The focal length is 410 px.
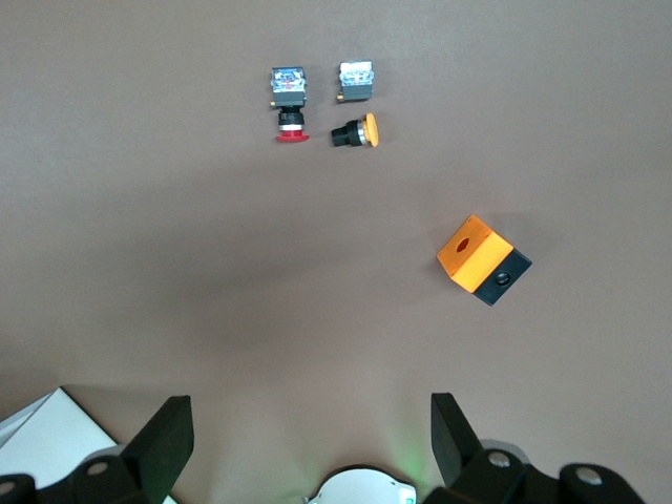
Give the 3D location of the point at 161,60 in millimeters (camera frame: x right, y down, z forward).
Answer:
(-198, -216, 451)

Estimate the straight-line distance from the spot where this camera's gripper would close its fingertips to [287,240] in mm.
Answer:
377

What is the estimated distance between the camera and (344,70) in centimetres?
43.4

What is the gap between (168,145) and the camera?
48.3 cm

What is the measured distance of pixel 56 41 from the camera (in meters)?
0.443

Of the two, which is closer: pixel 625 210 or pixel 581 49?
pixel 581 49

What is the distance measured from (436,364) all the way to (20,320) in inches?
23.51

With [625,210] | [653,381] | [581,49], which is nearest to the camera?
[581,49]

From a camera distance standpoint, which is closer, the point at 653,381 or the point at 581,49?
the point at 581,49

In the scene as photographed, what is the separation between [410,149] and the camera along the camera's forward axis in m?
0.488

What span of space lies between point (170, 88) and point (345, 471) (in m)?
0.618

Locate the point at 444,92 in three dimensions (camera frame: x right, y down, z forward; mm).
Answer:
(122, -185, 465)

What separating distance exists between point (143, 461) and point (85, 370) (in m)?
0.591

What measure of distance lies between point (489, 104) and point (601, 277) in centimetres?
28.8

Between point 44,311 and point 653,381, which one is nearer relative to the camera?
point 44,311

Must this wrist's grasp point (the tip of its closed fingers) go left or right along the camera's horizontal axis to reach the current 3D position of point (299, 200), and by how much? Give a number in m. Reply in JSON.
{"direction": "left", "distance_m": 0.038}

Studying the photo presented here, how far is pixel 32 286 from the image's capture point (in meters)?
0.547

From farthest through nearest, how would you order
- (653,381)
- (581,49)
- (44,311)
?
(653,381) > (44,311) > (581,49)

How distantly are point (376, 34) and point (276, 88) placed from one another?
0.125 m

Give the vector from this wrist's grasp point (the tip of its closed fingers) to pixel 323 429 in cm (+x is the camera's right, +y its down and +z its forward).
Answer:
(-1.2, 22.1, 48.0)

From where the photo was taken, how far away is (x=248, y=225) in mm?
520

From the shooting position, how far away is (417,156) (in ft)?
1.612

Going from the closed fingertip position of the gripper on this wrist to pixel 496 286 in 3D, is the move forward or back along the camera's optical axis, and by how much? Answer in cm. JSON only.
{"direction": "forward", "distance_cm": 31.0}

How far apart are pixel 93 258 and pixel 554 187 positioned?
60.3 cm

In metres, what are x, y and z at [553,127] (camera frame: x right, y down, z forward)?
(0.256, -0.150, 0.480)

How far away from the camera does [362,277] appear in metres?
0.549

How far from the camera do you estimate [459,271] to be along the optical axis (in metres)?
0.469
